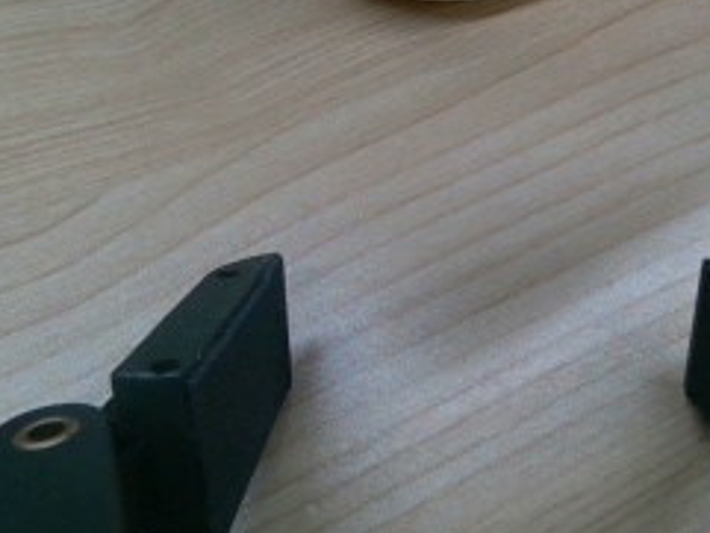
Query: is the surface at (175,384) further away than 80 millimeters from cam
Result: no
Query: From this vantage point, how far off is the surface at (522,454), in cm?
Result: The depth is 9.8 centimeters.
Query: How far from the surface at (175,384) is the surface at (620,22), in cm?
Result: Looks like 13.0 centimeters.
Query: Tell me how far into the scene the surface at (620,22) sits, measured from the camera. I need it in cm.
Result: Maybe 14.3 centimeters.
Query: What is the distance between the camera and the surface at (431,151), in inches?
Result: 5.1 inches or so.
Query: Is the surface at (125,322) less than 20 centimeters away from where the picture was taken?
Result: yes
